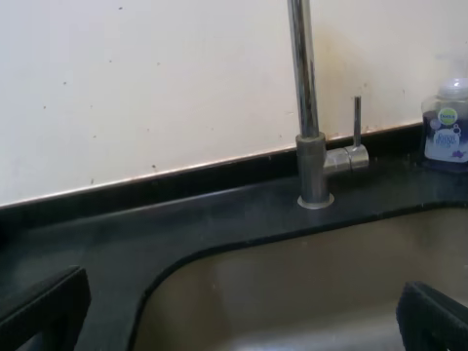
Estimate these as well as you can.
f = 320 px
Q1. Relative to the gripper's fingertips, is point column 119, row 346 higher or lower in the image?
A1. Lower

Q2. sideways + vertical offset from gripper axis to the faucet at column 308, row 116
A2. 0.072 meters to the right; 0.038 meters down

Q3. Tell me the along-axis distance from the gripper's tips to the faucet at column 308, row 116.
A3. About 0.301 meters

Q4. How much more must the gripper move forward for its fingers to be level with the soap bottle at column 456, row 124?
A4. About 0.337 meters

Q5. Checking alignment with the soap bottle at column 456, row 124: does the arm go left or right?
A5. Right

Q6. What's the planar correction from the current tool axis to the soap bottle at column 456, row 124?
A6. 0.274 meters to the right; 0.058 meters down

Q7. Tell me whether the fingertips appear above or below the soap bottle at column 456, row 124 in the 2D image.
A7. Below

